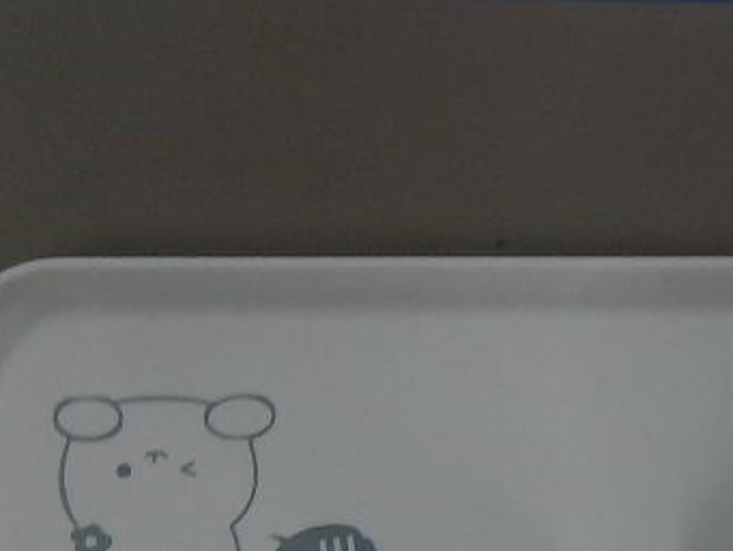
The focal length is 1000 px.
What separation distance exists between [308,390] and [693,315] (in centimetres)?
10.5

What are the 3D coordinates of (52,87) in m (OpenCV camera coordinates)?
(-0.083, -0.050, 0.286)

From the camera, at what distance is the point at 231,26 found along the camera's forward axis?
285mm

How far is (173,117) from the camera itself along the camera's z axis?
0.282 metres

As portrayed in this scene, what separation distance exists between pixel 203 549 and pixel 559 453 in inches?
3.82

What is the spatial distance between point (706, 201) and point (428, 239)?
77mm

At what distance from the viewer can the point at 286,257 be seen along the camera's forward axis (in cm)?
27.3

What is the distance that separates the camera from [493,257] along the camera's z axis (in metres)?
0.269

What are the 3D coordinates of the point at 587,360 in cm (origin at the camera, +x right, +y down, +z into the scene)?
(5.9, 2.3, 26.3)

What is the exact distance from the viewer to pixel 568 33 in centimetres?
27.8

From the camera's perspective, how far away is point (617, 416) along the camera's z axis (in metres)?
0.260

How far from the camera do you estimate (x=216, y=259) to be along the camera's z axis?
274 mm

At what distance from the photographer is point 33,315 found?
0.900ft

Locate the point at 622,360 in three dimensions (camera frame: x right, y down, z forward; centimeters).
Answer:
(6.9, 2.3, 26.3)

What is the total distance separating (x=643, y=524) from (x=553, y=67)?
127 mm

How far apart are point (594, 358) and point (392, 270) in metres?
0.059

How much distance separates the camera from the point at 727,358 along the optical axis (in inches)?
10.26

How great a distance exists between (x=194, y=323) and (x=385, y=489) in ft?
0.219
